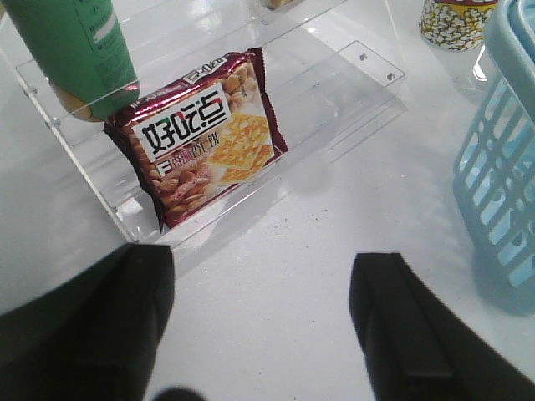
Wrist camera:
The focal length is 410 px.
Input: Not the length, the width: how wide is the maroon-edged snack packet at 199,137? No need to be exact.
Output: around 134 millimetres
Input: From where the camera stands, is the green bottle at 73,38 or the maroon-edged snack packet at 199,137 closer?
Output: the green bottle
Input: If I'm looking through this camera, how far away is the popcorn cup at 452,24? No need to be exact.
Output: around 507 millimetres
